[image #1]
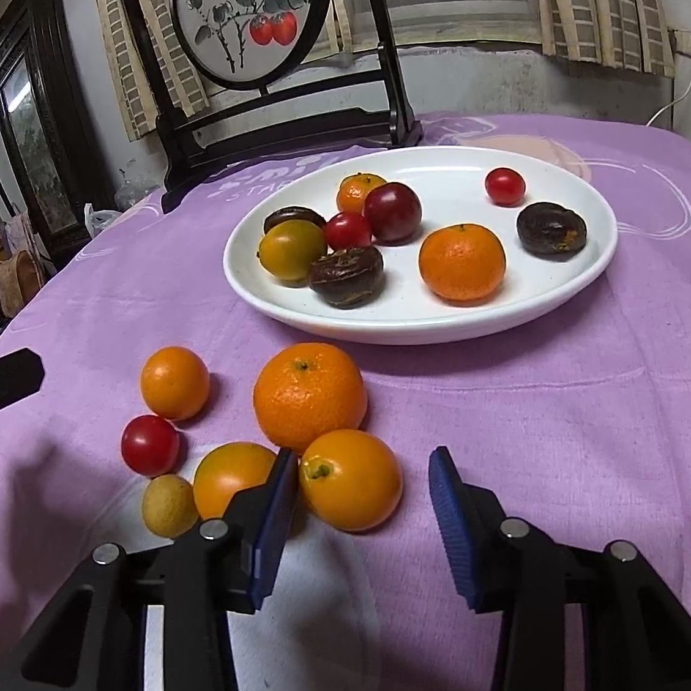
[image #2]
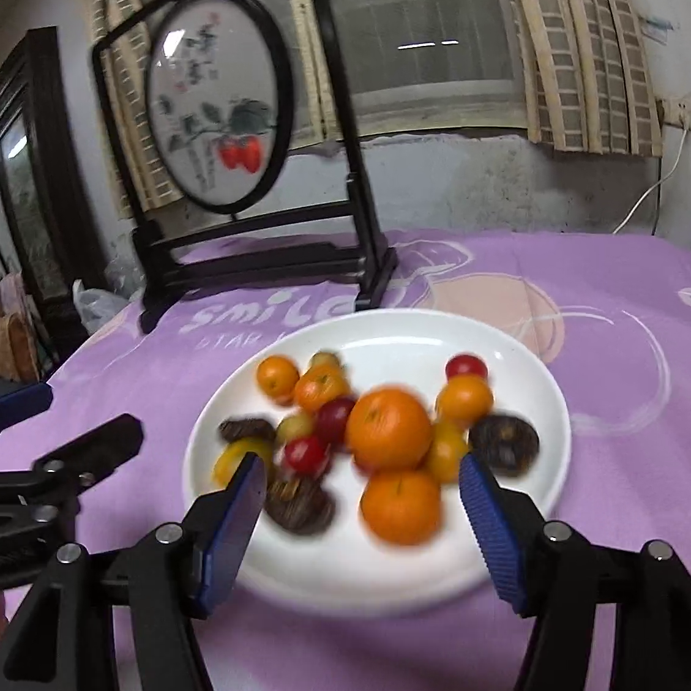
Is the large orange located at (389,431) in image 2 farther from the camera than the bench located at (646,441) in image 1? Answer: yes
